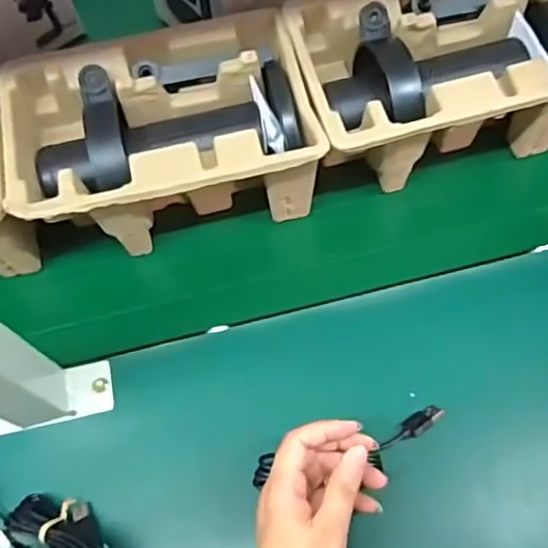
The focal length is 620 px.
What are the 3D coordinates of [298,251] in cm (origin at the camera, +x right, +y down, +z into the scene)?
(2.4, -2.1, 59.5)

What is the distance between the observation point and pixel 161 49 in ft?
1.624

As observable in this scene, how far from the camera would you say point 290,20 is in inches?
19.10

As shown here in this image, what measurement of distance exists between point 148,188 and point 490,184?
32.3cm

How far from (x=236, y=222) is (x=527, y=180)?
0.276 meters

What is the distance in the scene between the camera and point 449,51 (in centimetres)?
51.5

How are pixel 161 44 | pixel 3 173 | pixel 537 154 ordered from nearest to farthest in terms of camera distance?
pixel 3 173 → pixel 161 44 → pixel 537 154

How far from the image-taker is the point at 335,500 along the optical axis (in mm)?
367

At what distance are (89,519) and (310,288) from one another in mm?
281

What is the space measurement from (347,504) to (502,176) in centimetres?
34.9

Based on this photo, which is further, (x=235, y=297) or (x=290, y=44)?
(x=235, y=297)

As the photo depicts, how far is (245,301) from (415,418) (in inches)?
8.24

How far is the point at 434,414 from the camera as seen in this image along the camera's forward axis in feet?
1.474

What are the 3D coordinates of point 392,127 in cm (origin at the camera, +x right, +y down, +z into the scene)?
(8.5, -10.6, 44.3)

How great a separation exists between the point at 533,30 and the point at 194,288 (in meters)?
0.359

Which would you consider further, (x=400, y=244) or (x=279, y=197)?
(x=400, y=244)

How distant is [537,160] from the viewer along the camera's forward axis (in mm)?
564

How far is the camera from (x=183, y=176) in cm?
43.7

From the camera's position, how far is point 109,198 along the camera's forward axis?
16.76 inches

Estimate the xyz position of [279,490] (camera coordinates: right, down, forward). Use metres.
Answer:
(0.003, 0.131, 0.370)

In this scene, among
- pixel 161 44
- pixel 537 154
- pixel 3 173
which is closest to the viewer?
pixel 3 173

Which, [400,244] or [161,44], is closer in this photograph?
[161,44]

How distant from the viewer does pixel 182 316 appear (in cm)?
56.5
